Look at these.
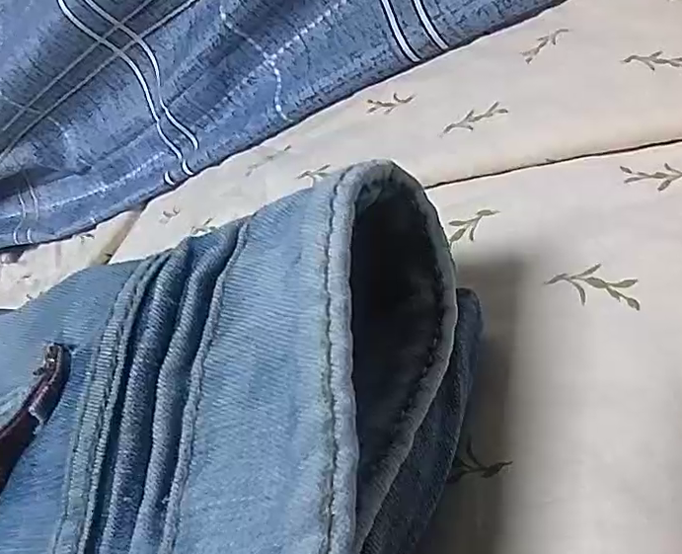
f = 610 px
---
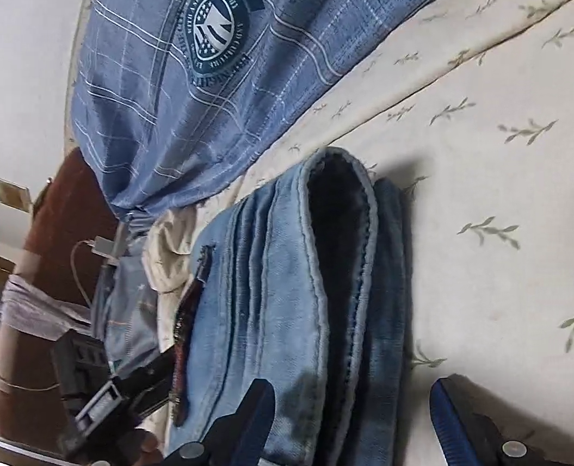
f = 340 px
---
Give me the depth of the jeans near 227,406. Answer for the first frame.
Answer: About 10.9 cm.
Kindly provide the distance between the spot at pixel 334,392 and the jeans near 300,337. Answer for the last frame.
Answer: About 2.5 cm.
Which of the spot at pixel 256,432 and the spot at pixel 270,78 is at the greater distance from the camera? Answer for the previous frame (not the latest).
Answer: The spot at pixel 270,78.
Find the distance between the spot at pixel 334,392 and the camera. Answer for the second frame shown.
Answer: About 11.0 cm.
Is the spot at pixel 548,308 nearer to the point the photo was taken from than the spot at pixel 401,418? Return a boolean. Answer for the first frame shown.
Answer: False
